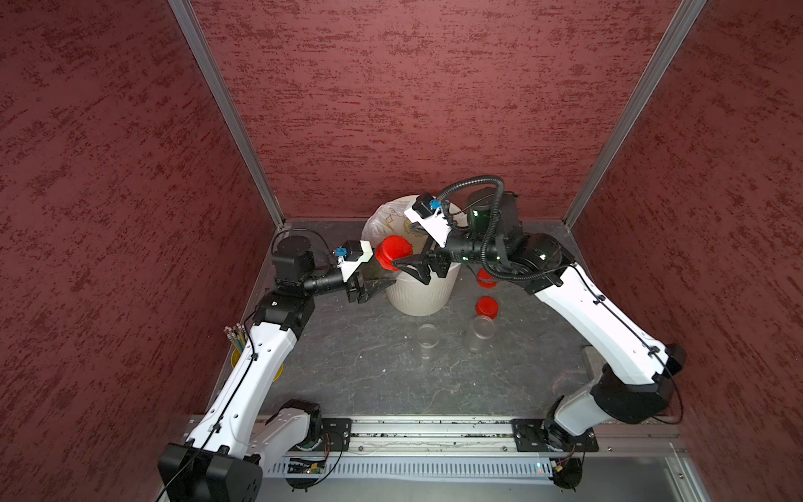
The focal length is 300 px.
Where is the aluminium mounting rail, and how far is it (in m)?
(372, 435), 0.767 m
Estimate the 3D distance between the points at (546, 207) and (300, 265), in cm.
102.2
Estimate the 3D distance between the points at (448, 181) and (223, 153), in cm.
73.0
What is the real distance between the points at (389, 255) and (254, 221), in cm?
73.8
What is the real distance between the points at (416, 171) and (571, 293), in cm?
77.2
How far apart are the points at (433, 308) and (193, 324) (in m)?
0.648
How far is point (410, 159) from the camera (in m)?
1.040
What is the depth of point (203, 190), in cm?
81.6
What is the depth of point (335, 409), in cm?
79.5
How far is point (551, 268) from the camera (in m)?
0.429
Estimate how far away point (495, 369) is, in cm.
86.5
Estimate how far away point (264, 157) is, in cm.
104.6
